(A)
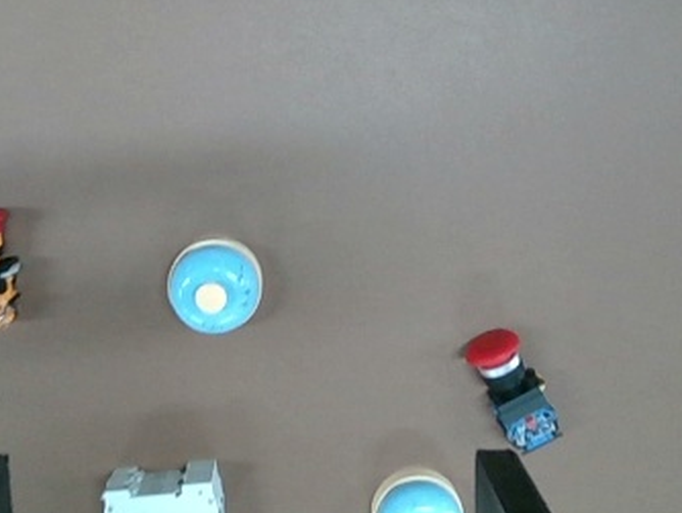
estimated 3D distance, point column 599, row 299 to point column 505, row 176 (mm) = 111
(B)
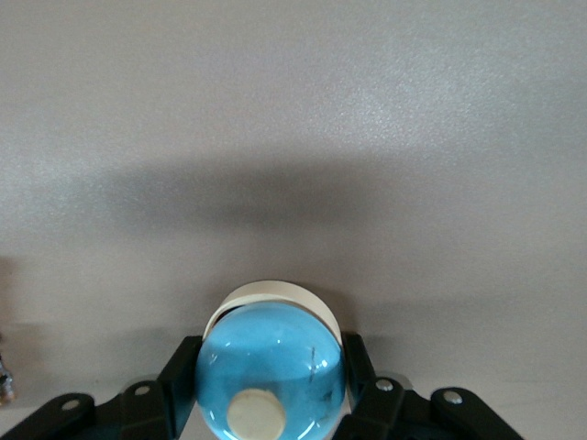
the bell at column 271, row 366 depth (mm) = 121
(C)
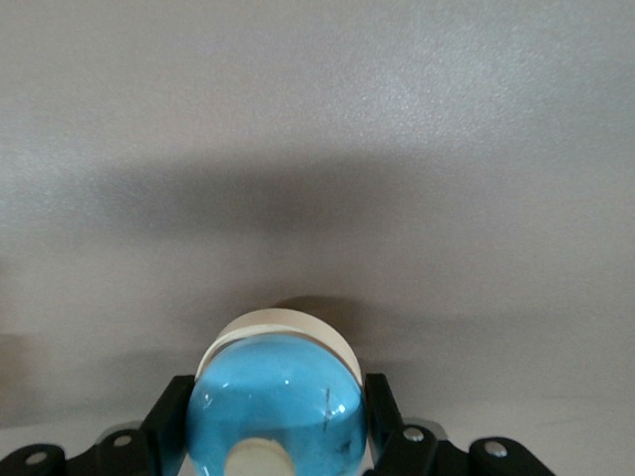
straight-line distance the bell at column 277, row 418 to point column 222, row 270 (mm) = 64
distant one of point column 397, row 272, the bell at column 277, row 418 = point column 397, row 272
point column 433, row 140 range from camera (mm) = 149
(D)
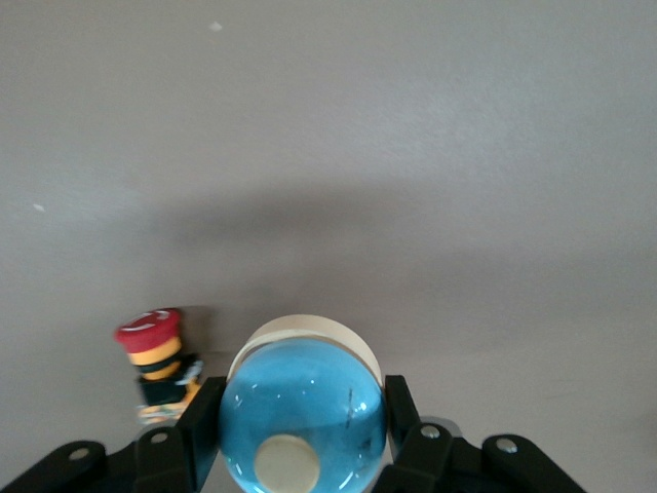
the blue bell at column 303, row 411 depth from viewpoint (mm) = 120
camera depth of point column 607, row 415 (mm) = 260
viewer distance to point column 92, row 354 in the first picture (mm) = 551
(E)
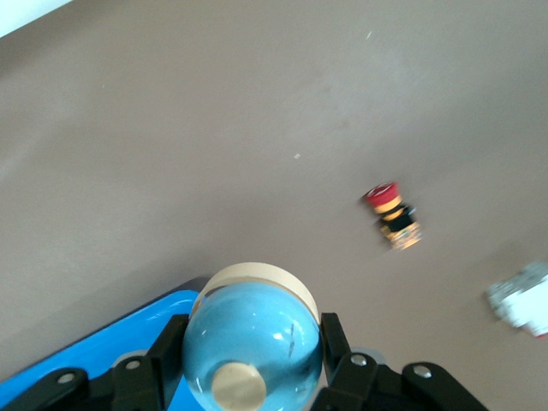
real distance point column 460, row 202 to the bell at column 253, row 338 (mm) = 394
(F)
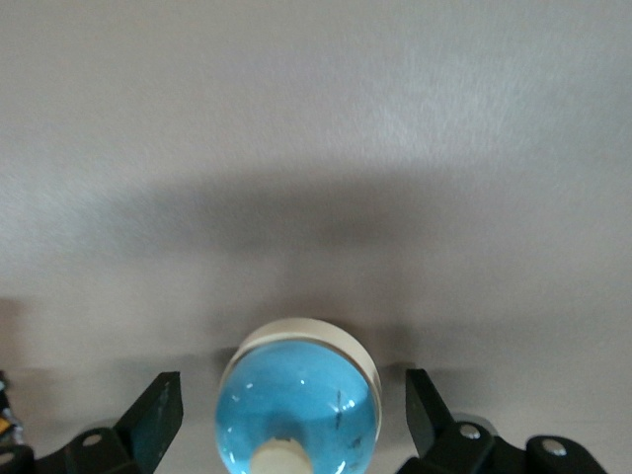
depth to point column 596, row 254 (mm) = 134
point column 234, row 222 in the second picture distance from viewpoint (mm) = 149
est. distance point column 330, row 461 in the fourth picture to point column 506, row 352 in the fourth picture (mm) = 180
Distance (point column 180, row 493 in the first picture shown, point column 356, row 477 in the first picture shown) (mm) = 126
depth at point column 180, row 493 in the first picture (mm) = 541
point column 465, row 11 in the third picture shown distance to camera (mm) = 140
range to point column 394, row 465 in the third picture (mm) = 98
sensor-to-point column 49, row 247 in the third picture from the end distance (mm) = 270
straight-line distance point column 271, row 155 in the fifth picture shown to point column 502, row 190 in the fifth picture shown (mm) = 300
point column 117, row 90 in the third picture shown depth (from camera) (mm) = 153
